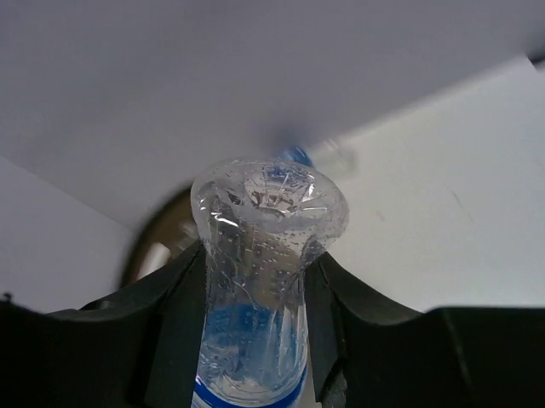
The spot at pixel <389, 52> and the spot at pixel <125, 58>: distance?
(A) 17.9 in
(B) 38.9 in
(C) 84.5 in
(A) 17.9 in
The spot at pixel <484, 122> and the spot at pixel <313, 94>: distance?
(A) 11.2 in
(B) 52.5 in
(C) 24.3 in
(A) 11.2 in
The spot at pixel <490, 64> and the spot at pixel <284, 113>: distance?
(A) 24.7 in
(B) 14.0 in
(B) 14.0 in
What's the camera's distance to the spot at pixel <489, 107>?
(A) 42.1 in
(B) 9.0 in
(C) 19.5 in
(C) 19.5 in
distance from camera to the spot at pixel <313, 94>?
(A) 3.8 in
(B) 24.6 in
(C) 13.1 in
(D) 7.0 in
(B) 24.6 in
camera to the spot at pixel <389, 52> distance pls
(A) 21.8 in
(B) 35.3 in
(A) 21.8 in
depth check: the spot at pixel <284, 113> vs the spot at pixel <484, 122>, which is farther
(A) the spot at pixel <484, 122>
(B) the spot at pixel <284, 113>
(B) the spot at pixel <284, 113>
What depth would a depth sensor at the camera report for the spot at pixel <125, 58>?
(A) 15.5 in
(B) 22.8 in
(B) 22.8 in
